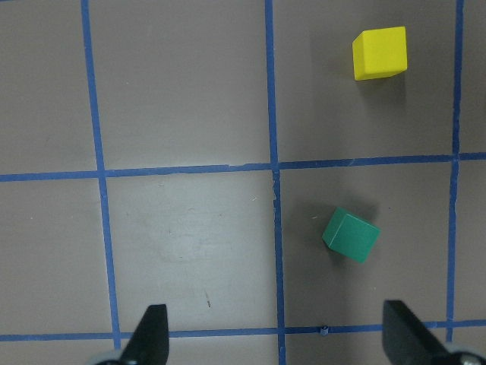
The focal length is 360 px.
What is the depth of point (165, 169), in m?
0.489
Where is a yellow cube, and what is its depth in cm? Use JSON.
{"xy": [380, 52], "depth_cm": 41.3}
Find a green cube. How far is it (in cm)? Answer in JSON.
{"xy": [351, 235], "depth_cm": 44.1}
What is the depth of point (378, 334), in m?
0.515
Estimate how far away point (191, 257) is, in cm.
50.7
